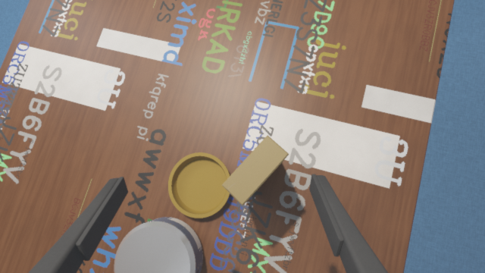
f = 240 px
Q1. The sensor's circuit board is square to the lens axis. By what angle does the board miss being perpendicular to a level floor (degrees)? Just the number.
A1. 79

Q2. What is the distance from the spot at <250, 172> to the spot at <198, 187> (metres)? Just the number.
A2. 0.13

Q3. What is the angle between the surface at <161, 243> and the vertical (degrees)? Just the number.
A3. 90

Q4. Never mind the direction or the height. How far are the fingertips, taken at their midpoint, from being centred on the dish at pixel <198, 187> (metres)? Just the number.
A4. 0.06

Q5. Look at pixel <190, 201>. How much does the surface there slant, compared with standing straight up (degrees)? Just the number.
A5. 90

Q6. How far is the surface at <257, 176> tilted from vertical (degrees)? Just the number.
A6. 90

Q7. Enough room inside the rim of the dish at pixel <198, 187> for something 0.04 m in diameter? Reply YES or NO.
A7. YES

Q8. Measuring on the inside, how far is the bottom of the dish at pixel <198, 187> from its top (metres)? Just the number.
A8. 0.01

